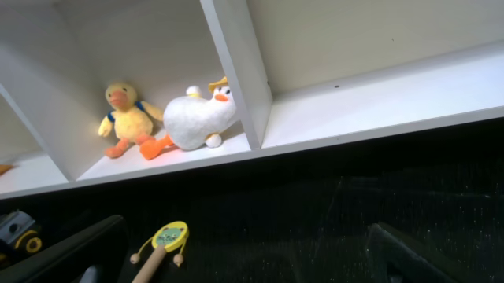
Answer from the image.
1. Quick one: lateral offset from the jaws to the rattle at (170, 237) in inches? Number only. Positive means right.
-4.3
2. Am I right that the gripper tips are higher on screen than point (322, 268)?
yes
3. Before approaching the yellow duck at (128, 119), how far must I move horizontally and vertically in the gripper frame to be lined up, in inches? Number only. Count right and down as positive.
[-8.7, 4.0]
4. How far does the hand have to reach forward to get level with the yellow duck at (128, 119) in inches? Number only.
13.4
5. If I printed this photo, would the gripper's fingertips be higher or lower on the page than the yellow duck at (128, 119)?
lower
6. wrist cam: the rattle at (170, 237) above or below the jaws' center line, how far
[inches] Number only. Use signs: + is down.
7.8
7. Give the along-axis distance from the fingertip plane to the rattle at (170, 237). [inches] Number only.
6.6
